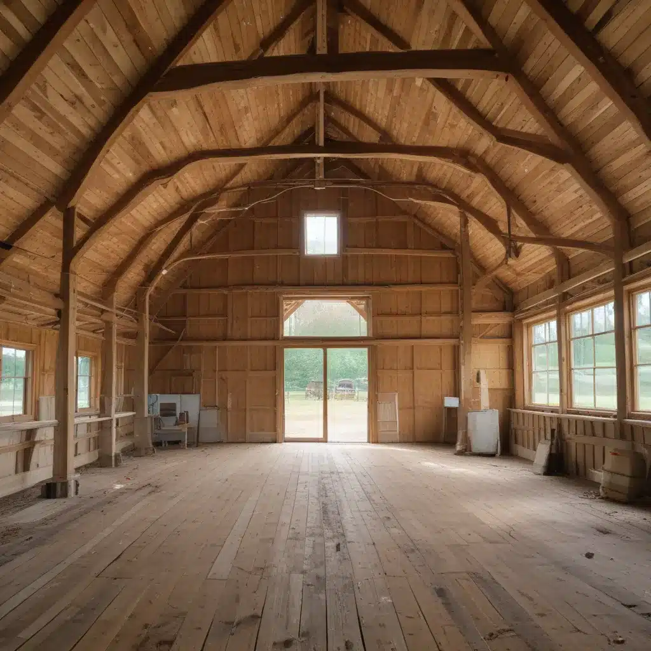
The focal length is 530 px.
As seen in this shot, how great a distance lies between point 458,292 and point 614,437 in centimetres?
597

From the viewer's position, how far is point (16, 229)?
23.8 feet

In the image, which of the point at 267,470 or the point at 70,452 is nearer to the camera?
the point at 70,452

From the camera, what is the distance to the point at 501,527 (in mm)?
5418

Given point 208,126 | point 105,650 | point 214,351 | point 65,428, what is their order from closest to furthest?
point 105,650, point 65,428, point 208,126, point 214,351

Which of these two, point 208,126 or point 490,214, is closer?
point 208,126

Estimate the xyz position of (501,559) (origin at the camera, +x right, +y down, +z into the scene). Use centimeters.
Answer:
(146, 193, 441)

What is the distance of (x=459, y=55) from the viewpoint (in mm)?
5793

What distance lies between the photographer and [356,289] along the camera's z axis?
43.0ft

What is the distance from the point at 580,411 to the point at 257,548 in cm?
663

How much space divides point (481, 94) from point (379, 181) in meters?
3.99

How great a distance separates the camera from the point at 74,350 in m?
7.17

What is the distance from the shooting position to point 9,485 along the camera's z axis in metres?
7.67

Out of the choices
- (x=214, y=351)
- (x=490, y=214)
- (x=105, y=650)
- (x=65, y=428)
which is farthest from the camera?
(x=214, y=351)

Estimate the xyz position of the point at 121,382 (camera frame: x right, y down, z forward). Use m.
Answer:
(-4.71, 1.31, 12.32)

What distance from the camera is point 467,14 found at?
612 cm

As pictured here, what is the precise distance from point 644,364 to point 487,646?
5.61 meters

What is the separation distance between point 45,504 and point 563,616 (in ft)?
19.4

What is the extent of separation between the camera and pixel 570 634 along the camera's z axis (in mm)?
3078

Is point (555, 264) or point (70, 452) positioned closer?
point (70, 452)

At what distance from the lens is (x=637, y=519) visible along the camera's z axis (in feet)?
19.0

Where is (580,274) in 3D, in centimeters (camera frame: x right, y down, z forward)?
(419, -83, 877)

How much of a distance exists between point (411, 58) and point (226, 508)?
5.45m
